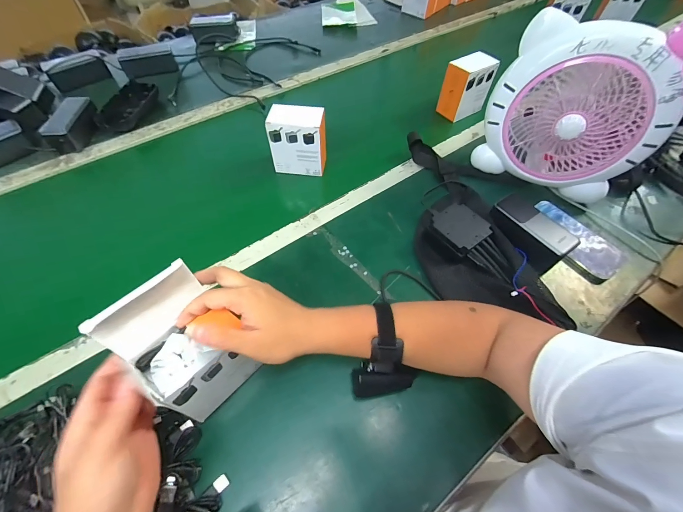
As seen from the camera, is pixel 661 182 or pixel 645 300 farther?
pixel 645 300

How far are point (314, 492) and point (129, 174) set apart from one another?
0.842m

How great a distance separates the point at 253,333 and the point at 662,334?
84.8 centimetres

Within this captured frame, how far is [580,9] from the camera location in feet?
2.823

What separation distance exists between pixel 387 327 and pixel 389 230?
0.232 m

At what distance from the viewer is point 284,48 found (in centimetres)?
90.9

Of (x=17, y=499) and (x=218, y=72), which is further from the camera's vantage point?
(x=218, y=72)

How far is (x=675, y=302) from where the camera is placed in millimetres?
589

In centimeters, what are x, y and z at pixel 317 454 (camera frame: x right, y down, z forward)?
(-2.9, 24.3, 36.6)

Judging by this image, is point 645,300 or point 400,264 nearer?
point 400,264

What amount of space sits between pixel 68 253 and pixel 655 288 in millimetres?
1335

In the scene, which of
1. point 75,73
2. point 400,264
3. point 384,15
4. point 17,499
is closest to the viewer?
point 17,499

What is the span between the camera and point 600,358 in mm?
242

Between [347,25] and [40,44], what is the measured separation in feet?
6.239

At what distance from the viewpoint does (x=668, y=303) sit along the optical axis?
23.36 inches

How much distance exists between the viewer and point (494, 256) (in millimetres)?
456

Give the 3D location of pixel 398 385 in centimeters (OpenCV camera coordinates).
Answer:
(6.9, 15.6, 36.2)

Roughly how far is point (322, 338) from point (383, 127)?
0.580 metres

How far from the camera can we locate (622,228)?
533 mm

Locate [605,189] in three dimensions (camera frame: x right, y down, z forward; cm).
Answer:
(47.0, -11.9, 53.3)

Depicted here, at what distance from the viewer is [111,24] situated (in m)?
1.658

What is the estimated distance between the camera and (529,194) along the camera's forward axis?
0.603 meters

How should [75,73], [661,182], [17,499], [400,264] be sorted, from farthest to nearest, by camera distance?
[75,73]
[661,182]
[400,264]
[17,499]
